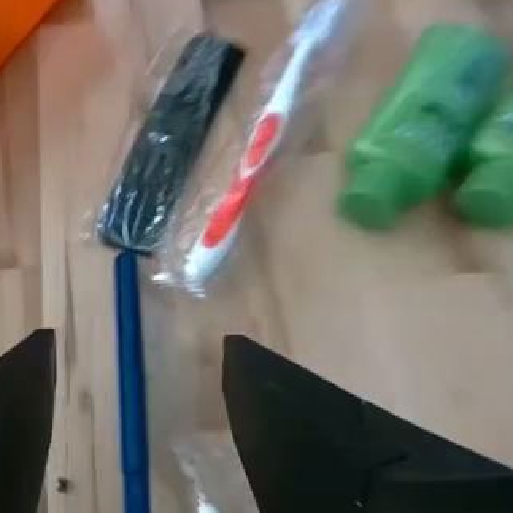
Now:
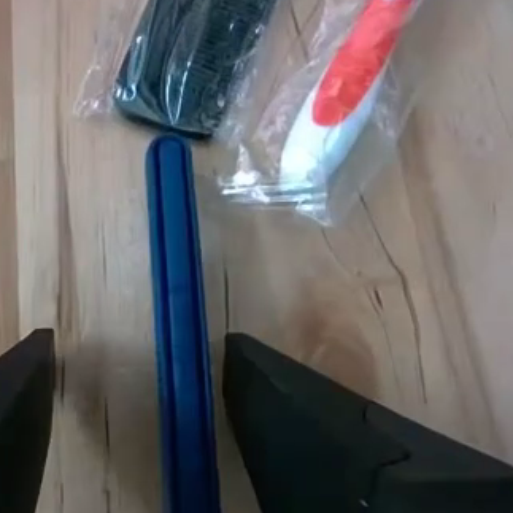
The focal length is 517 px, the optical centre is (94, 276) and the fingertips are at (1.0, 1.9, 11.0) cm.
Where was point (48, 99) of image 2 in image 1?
[61, 231]
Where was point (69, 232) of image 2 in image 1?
[72, 312]
